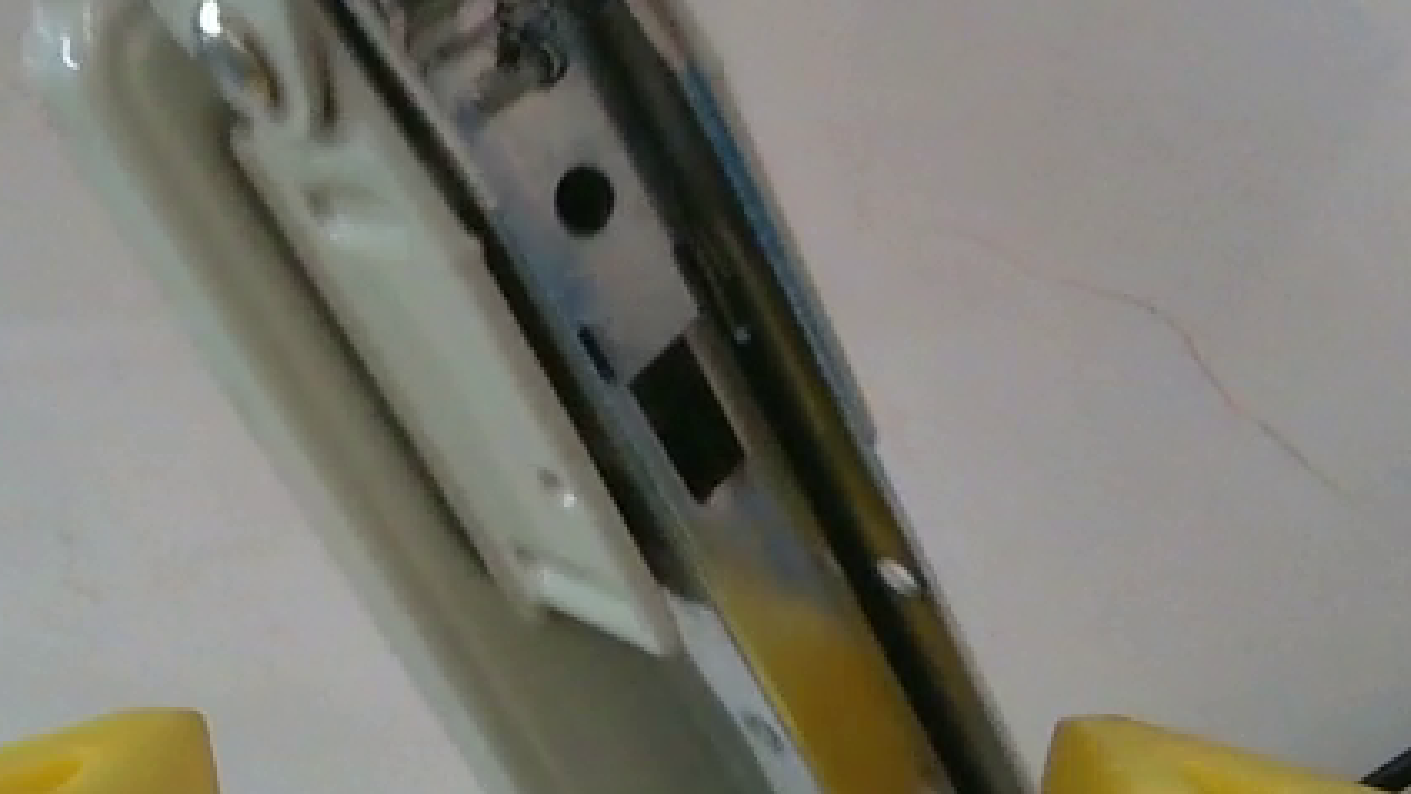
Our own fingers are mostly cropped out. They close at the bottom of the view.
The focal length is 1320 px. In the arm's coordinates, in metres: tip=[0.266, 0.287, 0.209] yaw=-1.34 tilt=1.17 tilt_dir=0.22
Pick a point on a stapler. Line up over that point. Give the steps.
Stapler: pixel (618, 341)
Where the gripper would land: (629, 776)
Error right in the picture ≈ -0.002 m
Error up in the picture ≈ 0.011 m
Picture right, in the arm's axes = (cos(yaw), sin(yaw)) = (cos(-1.34), sin(-1.34)) = (0.229, -0.973)
Picture up, in the arm's axes = (-sin(yaw), cos(yaw)) = (0.973, 0.229)
Move = error right · picture right + error up · picture up = -0.002 · (0.229, -0.973) + 0.011 · (0.973, 0.229) = (0.010, 0.004) m
Goal = tip + move = (0.266, 0.287) + (0.010, 0.004) = (0.276, 0.291) m
Distance to move = √(0.010² + 0.004²) = 0.011 m
Lined up before the move (within 0.02 m)? 0.011 < 0.02, so yes
